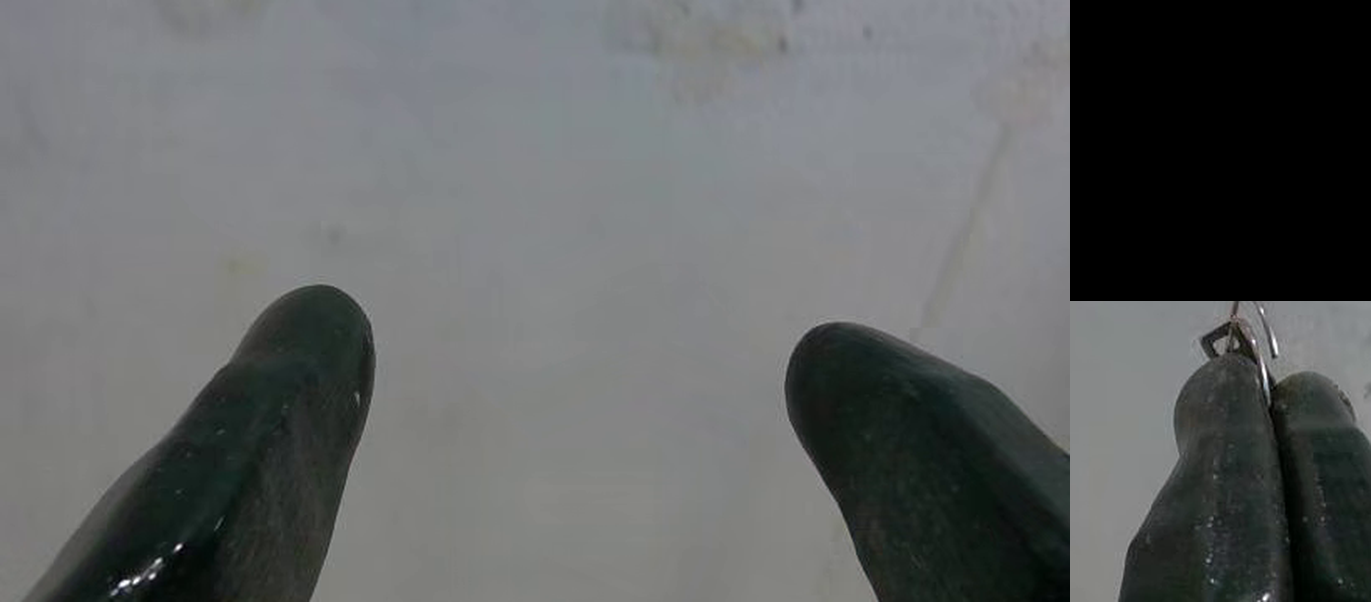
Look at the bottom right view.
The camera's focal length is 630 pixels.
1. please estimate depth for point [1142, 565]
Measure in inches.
2.5 inches
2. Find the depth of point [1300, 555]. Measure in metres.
0.064 metres
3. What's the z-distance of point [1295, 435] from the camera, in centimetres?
7.5 centimetres
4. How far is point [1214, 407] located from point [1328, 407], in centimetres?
1.5 centimetres
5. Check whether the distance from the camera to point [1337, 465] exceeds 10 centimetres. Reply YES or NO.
NO
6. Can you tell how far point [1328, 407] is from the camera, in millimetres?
82 millimetres
